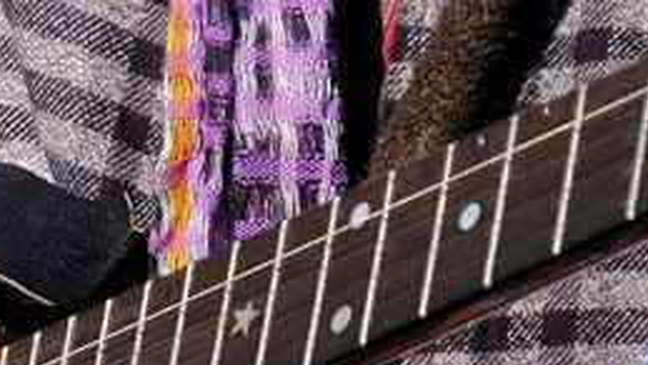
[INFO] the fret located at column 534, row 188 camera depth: 1101 millimeters
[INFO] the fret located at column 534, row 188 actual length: 47 millimeters
